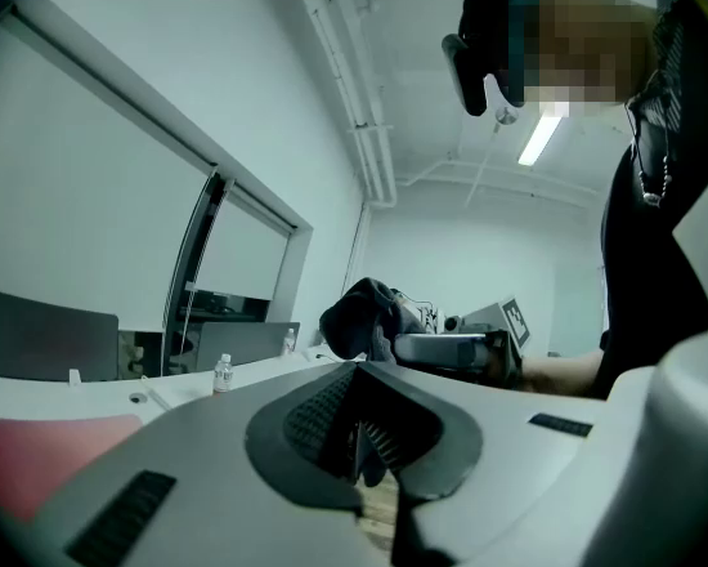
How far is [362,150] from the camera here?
177.4cm

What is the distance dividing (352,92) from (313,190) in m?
0.865

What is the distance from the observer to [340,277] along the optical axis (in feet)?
7.774

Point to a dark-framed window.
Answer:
(245, 257)

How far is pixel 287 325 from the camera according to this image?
1.308 meters

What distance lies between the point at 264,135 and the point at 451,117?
2295 millimetres

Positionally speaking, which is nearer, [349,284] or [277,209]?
[277,209]

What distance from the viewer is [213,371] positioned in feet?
2.529

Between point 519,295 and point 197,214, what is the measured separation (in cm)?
345.0

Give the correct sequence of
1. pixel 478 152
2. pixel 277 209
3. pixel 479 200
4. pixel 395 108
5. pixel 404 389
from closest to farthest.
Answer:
pixel 404 389
pixel 277 209
pixel 395 108
pixel 478 152
pixel 479 200

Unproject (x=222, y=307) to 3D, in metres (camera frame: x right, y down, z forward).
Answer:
(-0.893, 0.173, 1.175)

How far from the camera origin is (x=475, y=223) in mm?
2523

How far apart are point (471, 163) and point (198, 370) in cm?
344.7

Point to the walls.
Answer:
[240, 43]

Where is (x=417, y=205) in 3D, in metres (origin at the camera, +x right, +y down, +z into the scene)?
(0.985, -1.192, 2.770)

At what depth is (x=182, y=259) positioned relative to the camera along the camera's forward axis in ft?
2.445

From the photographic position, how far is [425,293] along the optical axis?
100.46 inches

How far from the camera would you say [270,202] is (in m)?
1.182

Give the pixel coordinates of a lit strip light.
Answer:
(542,138)

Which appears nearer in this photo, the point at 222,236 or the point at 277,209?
the point at 222,236
